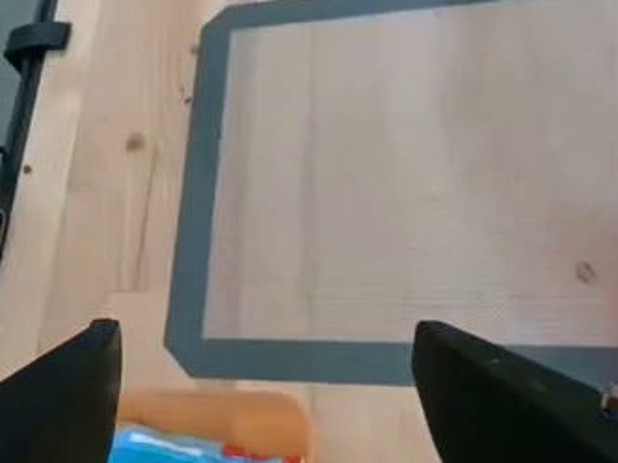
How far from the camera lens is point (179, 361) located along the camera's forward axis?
367mm

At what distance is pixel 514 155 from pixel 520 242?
0.059 metres

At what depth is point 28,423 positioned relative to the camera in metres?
0.062

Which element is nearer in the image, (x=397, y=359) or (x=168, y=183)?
(x=397, y=359)

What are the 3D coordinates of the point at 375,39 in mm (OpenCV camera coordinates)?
(45, -138, 448)

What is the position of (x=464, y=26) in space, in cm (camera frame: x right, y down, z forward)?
(10.5, -14.2, 44.2)

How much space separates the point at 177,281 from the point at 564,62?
0.289 metres

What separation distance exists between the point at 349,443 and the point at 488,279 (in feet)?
0.406

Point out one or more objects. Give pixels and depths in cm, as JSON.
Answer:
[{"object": "orange tray", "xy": [268, 406], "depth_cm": 35.0}]

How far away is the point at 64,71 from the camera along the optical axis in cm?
47.6

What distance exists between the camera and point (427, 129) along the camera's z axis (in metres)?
0.413

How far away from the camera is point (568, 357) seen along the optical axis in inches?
13.63

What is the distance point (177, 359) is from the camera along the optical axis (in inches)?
14.45

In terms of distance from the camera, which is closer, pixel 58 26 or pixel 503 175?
pixel 503 175

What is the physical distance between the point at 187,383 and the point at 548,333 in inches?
8.14

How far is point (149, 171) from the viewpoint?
426 mm

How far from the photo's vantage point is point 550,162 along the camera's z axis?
15.51 inches

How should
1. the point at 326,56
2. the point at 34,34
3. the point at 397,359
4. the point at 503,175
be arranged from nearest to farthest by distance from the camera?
1. the point at 397,359
2. the point at 503,175
3. the point at 326,56
4. the point at 34,34
